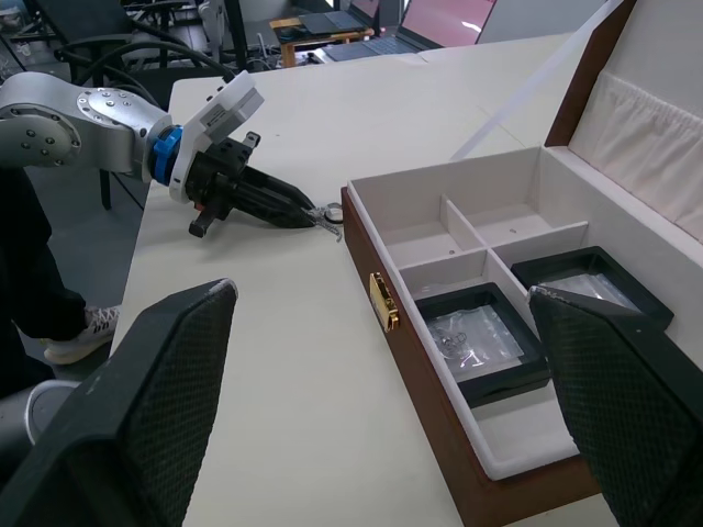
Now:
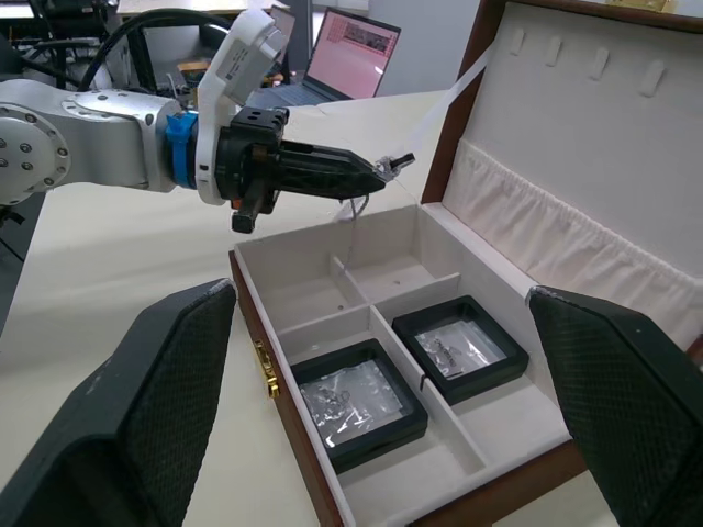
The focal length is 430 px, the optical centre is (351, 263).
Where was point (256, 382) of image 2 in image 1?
[369, 317]
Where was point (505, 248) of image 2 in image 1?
[649, 195]
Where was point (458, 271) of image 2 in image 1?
[586, 220]
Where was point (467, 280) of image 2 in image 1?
[596, 230]
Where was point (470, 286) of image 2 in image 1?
[600, 236]
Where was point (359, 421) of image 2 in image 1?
[477, 363]
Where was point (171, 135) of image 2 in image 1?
moved
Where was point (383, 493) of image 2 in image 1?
[504, 437]
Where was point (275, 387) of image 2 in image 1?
[395, 319]
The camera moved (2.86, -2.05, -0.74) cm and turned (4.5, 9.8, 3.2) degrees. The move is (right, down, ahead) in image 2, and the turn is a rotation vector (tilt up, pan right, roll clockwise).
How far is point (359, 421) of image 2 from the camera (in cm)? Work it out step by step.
Same point in image 1: (477, 363)
Lens distortion: small
With the camera's turn undone = (477, 363) rotated by (-4.5, -9.8, -3.2) degrees = (408, 390)
Shift in x = 408 - 359 = 49 px
Pixels from centre = 408 - 351 = 57 px
Depth = (focal length * move right - pixels from centre * move ahead) / shift = (430 * 2.86 - 57 * (-0.74)) / 49 = (1229.8 - (-42.18)) / 49 = 1271.98 / 49 = 26.0 cm
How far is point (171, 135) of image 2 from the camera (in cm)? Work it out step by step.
Same point in image 1: it moved, so can't triangulate
Estimated depth ≈ 27.0 cm
